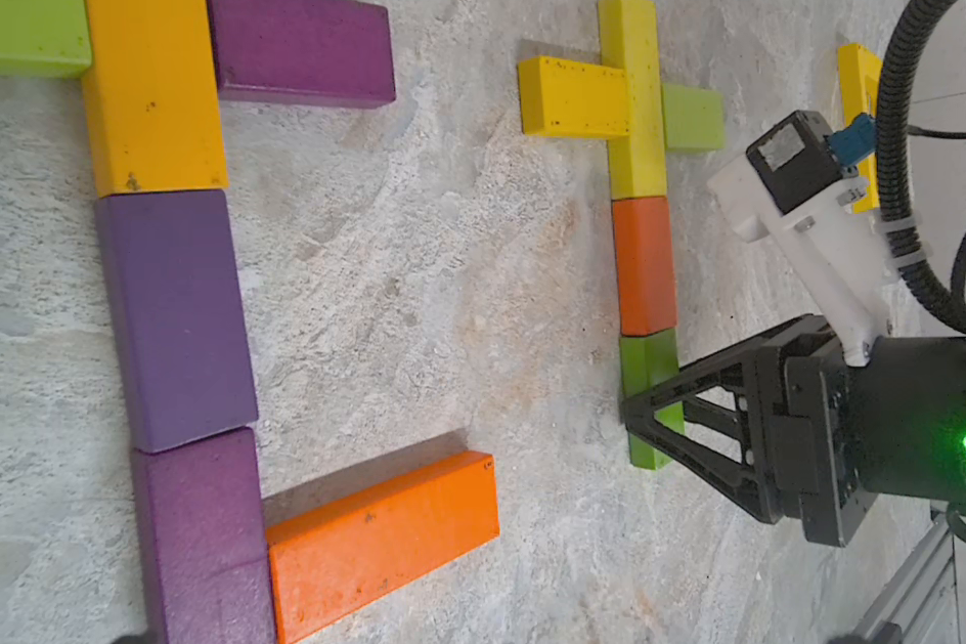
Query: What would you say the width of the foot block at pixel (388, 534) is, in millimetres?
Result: 32 mm
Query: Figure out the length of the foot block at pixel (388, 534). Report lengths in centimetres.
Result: 8.2 cm
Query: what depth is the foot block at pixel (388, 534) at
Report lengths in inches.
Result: 8.5 in
